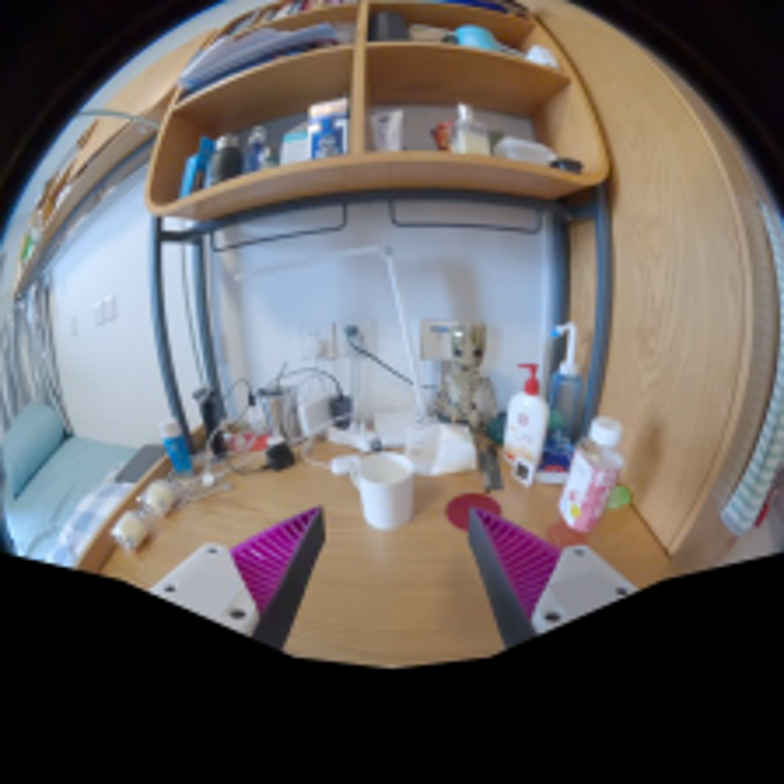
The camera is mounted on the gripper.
[request] Would a gripper entering from the left border of the photo reach the pump bottle @ column 530, row 425 sooner than one entering from the right border?
[reply] no
[request] Turning the picture 90 degrees clockwise into portrait, which half would hold the pump bottle @ column 530, row 425, the top or bottom?
[reply] bottom
